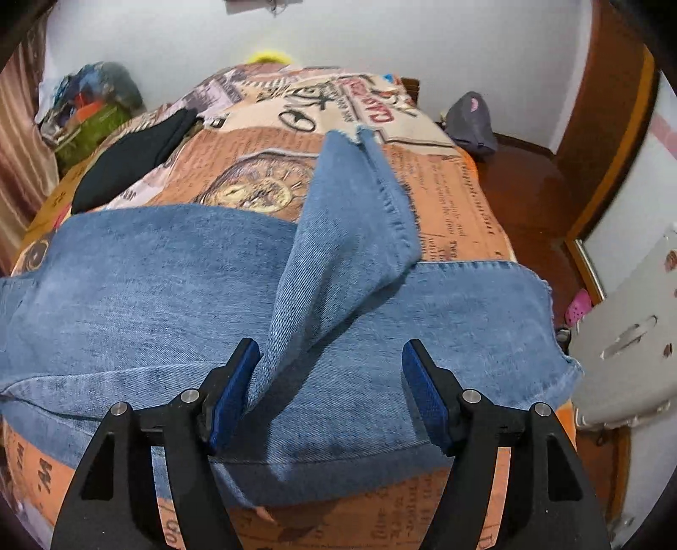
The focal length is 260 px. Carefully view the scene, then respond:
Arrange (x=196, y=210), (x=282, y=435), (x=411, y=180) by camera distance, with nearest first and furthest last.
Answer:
(x=282, y=435)
(x=196, y=210)
(x=411, y=180)

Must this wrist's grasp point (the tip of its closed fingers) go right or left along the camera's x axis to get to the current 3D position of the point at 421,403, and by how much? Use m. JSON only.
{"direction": "right", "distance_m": 0.032}

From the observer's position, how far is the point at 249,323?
0.437ft

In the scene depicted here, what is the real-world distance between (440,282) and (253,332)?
0.454 feet

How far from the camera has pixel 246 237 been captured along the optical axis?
0.538 ft

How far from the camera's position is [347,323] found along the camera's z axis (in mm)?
152

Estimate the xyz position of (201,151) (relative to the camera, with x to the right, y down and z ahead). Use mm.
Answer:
(-177, -177, 294)

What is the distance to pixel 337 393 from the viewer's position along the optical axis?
0.382ft

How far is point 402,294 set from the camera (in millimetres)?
176

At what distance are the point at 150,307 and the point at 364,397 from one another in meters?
0.126

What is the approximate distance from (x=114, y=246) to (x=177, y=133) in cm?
28.5

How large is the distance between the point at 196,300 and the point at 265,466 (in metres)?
0.095

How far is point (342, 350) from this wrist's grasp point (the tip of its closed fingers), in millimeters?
9

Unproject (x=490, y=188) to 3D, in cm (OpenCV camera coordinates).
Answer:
(80.2, -46.8, 108.4)

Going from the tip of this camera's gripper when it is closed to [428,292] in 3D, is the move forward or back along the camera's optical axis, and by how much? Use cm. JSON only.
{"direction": "forward", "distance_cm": 5.1}

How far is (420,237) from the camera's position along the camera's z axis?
0.753 feet

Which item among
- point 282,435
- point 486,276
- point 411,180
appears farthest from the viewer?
point 411,180

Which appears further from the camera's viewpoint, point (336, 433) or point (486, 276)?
point (486, 276)

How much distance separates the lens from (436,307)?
17.2 cm

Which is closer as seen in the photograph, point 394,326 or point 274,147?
point 394,326

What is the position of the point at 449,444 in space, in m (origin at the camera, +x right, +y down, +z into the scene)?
(0.035, 0.048, 0.060)

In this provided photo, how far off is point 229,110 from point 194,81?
1160 millimetres

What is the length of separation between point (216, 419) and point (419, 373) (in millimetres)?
74

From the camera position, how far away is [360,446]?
0.099 metres

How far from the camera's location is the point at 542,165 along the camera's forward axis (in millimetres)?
1276

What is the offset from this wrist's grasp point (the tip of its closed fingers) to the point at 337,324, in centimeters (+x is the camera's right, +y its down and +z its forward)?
(0.2, -1.3, 1.0)

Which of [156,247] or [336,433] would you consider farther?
[156,247]
